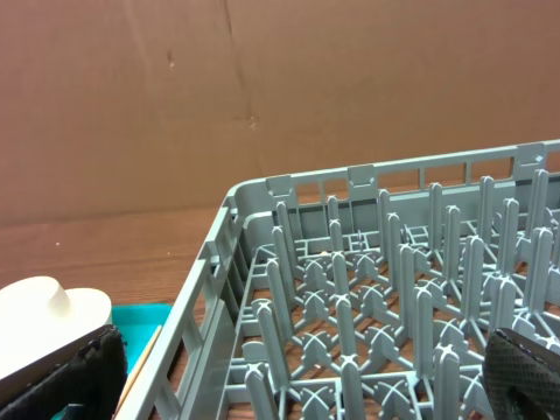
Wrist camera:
what is distance of the surface at (392,76) to the camera
I'd say 529 millimeters.

From the viewpoint of this shot, is the surface at (530,194) under 190 millimeters away? Yes or no?
No

Guess how far the surface at (407,201) is from the lens.
The surface at (407,201) sits about 447 millimeters away.

Between the surface at (257,239) and the surface at (201,401), which is at greater depth?
My answer is the surface at (257,239).

How far is the surface at (365,39) from where the picture was taken?
Looks like 512 millimeters.

Find the distance between the surface at (180,153) and the camera.
Close to 628 millimeters.

